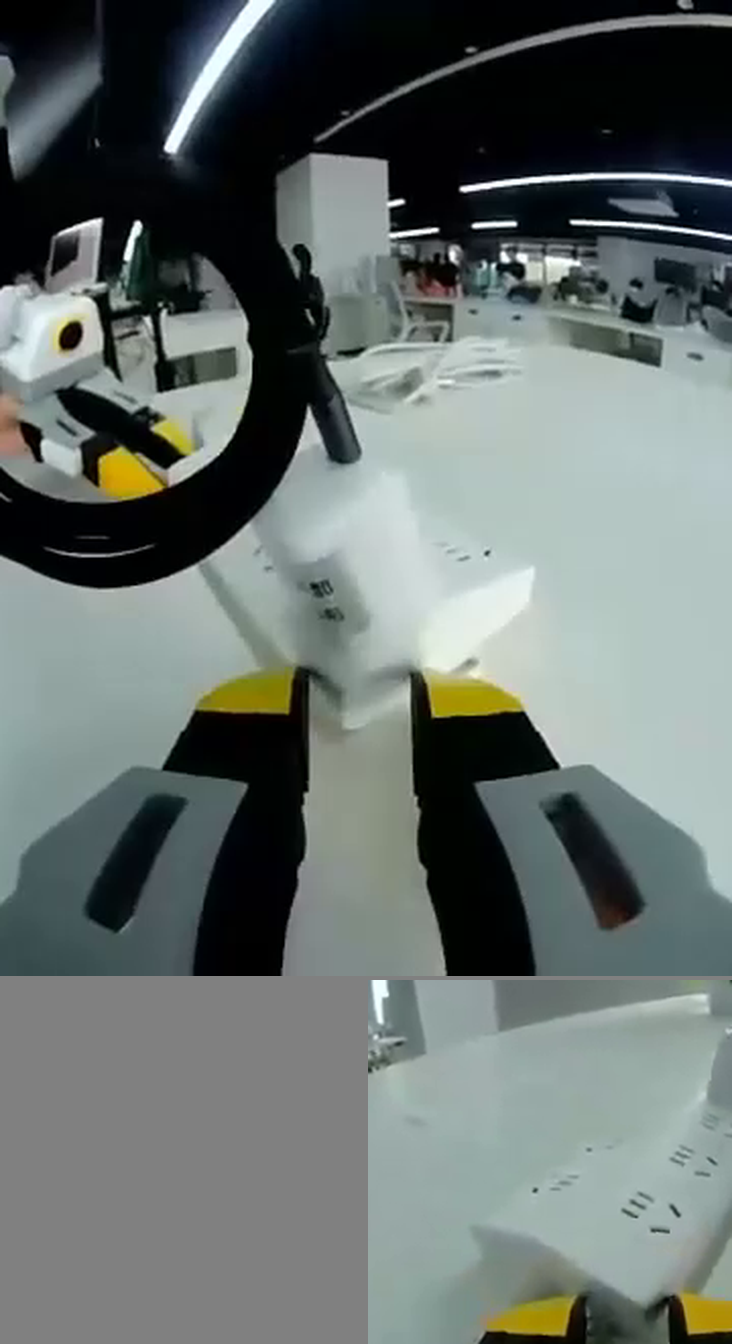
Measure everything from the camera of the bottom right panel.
**Question:** Need depth of the power strip at (636, 1203) from the camera. No need to be exact.
**Answer:** 5in

**Question:** is the camera less than 200in away from the spot at (485, 996)
Reply YES or NO.
**Answer:** YES

**Question:** How much distance lies between the spot at (485, 996) and the spot at (405, 991), point to point? No need to be exact.
**Answer:** 29in

**Question:** From where this photo was taken, how far away is the spot at (398, 1305)? No need to be exact.
**Answer:** 6in

**Question:** Which is nearer to the camera, would you say: the spot at (430, 1127) or the spot at (498, 1334)?
**Answer:** the spot at (498, 1334)

**Question:** How much farther away does the spot at (405, 991) sit than the spot at (593, 1194)? No need to be exact.
**Answer:** 100in

**Question:** From this vantage point, how far off is the spot at (617, 1258)? No need to be exact.
**Answer:** 5in

